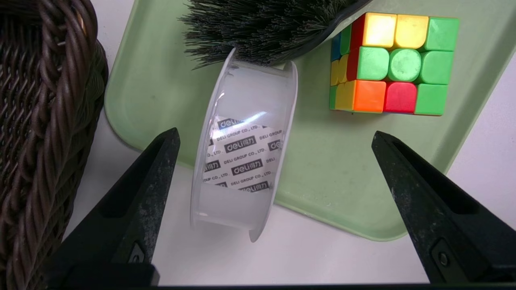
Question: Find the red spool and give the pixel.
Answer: No red spool in view.

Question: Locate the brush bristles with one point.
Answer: 258,28

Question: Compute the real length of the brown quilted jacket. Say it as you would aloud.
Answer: Not in this picture.

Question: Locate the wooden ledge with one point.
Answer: Can't see any wooden ledge.

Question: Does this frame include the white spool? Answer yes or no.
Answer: Yes.

